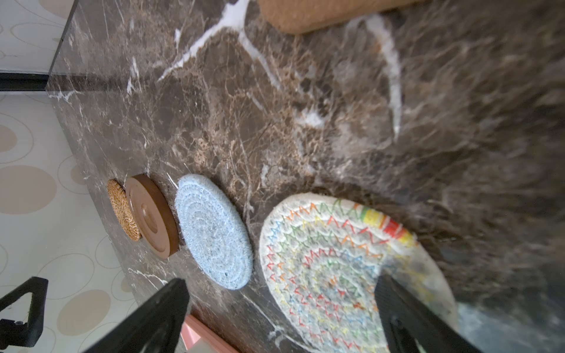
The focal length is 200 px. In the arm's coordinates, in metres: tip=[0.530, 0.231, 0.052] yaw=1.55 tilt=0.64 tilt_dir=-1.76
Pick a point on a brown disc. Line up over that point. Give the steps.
Brown disc: pixel (148, 204)
Where the gripper would land: (306, 255)
Gap right in the picture ≈ -0.221 m
Gap up in the picture ≈ -0.040 m (measured parallel to the ground, though from here the point appears above the landing spot)
Picture right, in the arm's axes = (cos(yaw), sin(yaw)) = (cos(1.55), sin(1.55)) = (0.021, 1.000)
Picture up, in the arm's axes = (-sin(yaw), cos(yaw)) = (-1.000, 0.021)
Move = gap right × picture right + gap up × picture up = -0.221 × (0.021, 1.000) + (-0.040) × (-1.000, 0.021) = (0.035, -0.222) m
Goal = tip + move = (0.530, 0.231) + (0.035, -0.222) = (0.565, 0.009) m
Distance to move = √(0.035² + (-0.222)²) = 0.225 m
Lined up already (within 0.02 m)? 0.225 ≥ 0.02, so no
